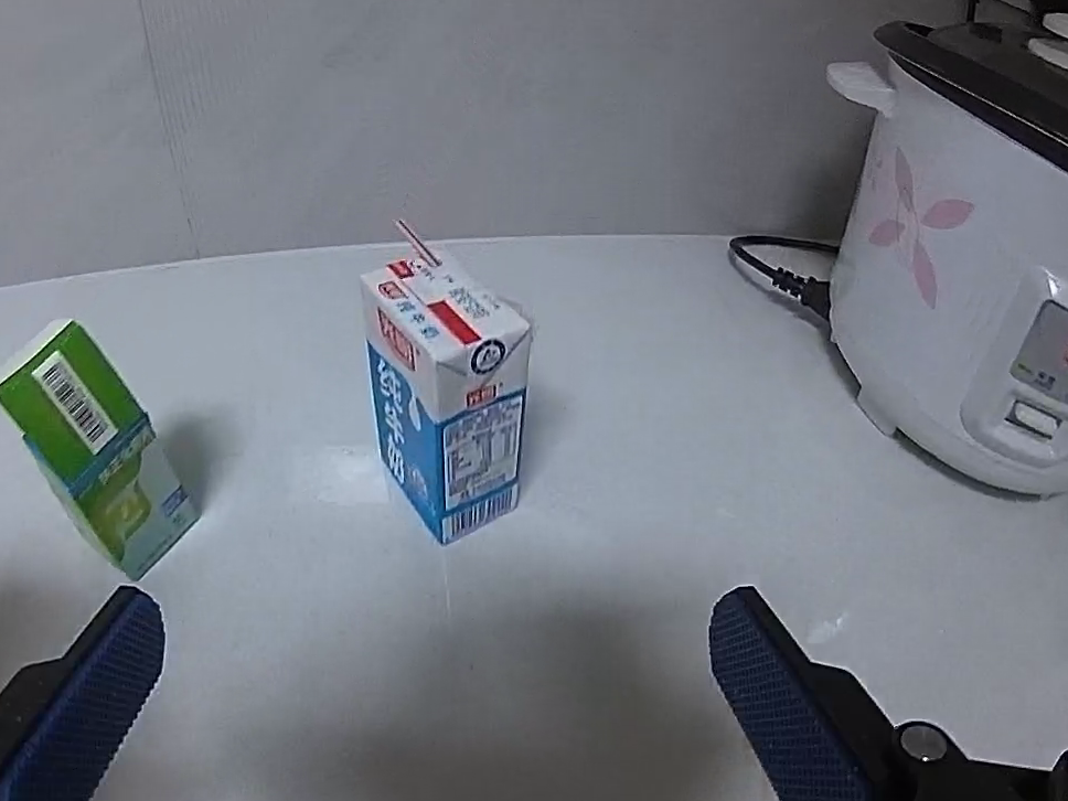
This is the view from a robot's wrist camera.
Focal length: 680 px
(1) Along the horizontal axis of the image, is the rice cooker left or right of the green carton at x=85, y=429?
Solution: Right.
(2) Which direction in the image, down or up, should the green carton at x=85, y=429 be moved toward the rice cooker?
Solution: Up.
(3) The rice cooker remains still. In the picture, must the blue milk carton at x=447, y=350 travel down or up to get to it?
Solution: Up.
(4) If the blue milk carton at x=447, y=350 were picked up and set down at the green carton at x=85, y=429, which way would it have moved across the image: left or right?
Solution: Left.
